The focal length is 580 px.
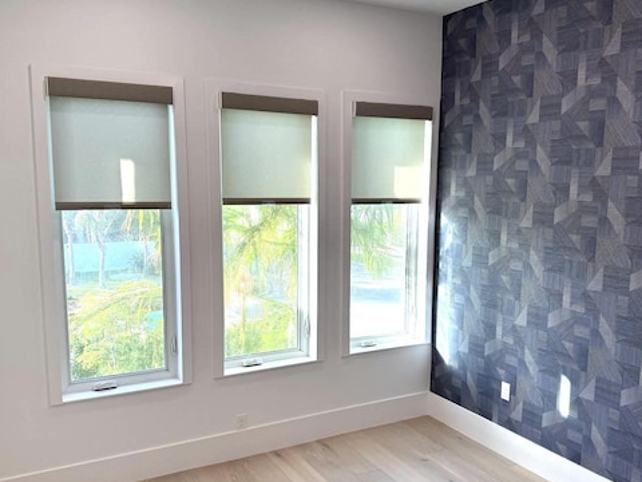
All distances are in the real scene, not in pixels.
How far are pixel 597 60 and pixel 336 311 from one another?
2038 mm

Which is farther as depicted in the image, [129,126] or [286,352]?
[286,352]

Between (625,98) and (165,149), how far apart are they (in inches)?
92.5

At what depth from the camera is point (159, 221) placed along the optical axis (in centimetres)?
324

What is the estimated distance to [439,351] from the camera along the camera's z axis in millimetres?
4065

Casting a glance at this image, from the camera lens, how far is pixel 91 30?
2940mm

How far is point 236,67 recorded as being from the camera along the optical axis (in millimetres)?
3295

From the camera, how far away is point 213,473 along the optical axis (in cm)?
331

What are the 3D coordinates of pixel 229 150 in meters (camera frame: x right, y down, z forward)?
(-0.52, -0.51, 3.34)

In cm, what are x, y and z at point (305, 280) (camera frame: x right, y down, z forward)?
(-10, 25, 371)

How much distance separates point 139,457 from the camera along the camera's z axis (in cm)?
320

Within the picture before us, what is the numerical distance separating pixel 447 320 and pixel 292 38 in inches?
82.5

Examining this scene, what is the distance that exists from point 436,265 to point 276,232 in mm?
1202

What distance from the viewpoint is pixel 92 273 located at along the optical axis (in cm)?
312

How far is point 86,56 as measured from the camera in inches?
115

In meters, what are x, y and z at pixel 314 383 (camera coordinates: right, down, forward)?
(-0.04, 0.92, 3.72)

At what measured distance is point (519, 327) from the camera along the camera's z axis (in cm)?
341

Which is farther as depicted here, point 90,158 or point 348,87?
point 348,87

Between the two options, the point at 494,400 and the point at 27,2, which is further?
the point at 494,400

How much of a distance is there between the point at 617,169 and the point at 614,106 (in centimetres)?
31

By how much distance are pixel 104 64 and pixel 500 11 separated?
226 centimetres
